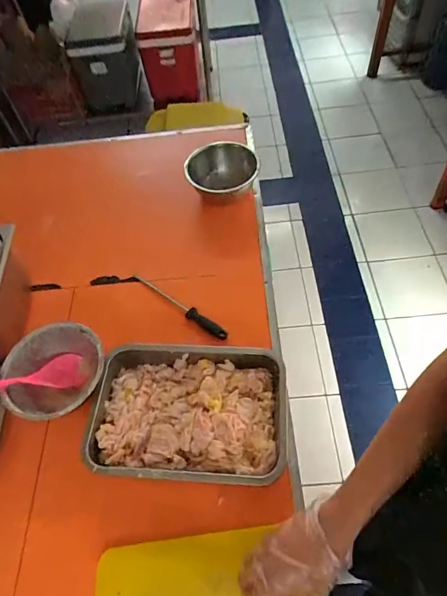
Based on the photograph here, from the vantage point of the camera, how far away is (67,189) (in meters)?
1.13

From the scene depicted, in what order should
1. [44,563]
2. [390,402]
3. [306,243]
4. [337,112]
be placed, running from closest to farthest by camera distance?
[44,563] → [390,402] → [306,243] → [337,112]

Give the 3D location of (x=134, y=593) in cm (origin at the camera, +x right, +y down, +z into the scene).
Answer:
(-12.1, 40.0, 54.1)

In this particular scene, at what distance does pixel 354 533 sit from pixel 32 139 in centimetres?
274.8

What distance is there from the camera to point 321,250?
1708 millimetres

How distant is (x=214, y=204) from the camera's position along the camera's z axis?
107.6 cm

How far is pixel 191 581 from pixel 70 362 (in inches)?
15.80

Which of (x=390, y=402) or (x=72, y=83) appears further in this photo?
(x=72, y=83)

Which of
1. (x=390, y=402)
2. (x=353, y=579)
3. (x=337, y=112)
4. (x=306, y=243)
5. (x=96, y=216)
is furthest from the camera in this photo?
(x=337, y=112)

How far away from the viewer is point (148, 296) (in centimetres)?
81.4

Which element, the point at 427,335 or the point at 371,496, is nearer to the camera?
the point at 371,496

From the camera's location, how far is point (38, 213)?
1.20m

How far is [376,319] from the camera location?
1640 mm

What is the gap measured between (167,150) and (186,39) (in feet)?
3.55

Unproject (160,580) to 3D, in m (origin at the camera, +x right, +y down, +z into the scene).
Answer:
(-0.087, 0.389, 0.548)

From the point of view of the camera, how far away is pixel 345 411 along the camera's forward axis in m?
1.54

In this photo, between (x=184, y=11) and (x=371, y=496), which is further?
(x=184, y=11)

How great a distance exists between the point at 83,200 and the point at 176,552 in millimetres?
934

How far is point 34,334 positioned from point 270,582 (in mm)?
538

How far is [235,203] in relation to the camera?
1010 mm

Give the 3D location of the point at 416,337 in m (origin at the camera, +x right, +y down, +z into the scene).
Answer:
(0.789, 0.160, 1.631)

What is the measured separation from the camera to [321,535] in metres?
0.48

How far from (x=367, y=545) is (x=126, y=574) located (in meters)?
0.33
